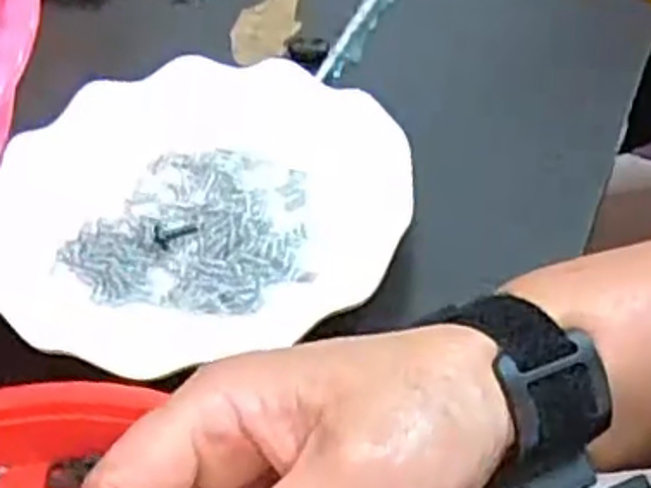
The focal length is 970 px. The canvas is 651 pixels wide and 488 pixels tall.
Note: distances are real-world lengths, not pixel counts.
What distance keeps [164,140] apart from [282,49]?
98 mm

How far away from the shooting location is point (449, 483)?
0.844ft

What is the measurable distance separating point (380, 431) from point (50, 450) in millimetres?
164

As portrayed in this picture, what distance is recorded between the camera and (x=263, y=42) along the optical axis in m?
0.540

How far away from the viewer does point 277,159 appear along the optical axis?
0.464 m

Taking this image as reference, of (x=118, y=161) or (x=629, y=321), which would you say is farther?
(x=118, y=161)

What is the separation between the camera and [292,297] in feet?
1.326

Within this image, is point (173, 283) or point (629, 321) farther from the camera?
point (173, 283)

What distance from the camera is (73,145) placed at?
0.462 meters

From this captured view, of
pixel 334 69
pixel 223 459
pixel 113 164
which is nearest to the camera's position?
pixel 223 459

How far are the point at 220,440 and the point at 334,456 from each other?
0.112 feet

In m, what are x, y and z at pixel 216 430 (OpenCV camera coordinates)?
(-0.029, 0.050, 0.260)

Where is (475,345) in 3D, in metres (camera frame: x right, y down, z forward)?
(0.044, 0.030, 0.284)

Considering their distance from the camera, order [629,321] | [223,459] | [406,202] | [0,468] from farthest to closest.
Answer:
[406,202]
[0,468]
[629,321]
[223,459]

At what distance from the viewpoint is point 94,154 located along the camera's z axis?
18.25 inches

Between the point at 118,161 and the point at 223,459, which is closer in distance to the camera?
the point at 223,459

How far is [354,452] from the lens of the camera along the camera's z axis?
0.247 m

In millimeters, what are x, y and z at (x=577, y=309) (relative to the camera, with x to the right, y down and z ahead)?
(78, 20, 299)

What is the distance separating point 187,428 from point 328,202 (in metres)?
0.196

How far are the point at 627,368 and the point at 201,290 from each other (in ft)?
0.608

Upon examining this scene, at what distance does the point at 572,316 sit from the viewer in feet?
0.972

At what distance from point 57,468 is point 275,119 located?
19.7 centimetres

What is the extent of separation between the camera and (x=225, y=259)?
42.0 centimetres
